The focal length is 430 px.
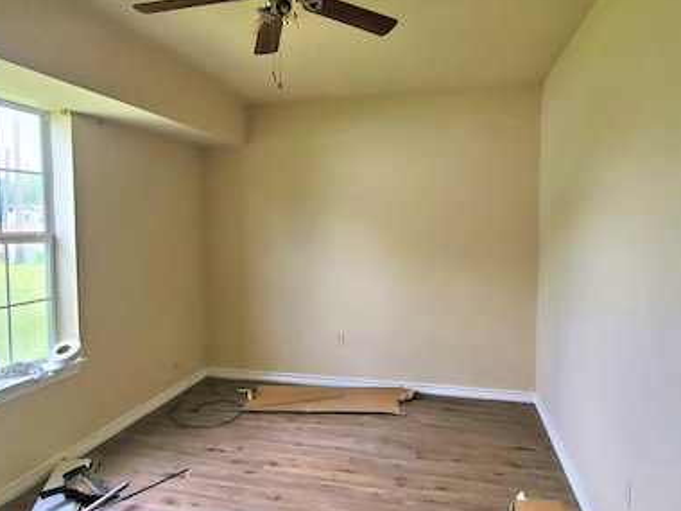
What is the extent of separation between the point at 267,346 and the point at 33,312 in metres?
1.96

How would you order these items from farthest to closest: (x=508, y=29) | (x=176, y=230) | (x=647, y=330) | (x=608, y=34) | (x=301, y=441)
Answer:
(x=176, y=230) → (x=301, y=441) → (x=508, y=29) → (x=608, y=34) → (x=647, y=330)

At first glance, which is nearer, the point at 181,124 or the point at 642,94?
the point at 642,94

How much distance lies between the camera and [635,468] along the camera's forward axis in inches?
62.6

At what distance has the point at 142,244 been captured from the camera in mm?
3354

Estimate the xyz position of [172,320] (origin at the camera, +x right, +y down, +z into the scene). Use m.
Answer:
(-1.45, 0.56, 3.76)

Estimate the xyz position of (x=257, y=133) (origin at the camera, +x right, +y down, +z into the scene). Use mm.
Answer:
(-762, -1125, 3990)

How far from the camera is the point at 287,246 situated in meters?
4.02

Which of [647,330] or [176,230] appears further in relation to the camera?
[176,230]

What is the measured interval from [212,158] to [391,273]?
2.01 meters

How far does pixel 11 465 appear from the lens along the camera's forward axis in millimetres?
2376

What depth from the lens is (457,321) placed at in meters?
3.70

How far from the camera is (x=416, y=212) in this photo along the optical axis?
3704 mm

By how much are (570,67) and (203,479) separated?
3.27 metres

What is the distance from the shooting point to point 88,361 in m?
2.89

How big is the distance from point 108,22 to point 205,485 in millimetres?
2621

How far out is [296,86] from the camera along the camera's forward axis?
11.4ft

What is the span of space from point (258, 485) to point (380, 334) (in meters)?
1.74

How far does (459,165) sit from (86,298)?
296 cm

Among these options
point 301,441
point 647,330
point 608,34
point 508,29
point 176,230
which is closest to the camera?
point 647,330

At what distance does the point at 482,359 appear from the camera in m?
3.67

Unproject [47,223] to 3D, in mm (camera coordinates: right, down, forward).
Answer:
(-1848, -203, 2761)

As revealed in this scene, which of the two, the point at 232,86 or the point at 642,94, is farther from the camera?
the point at 232,86
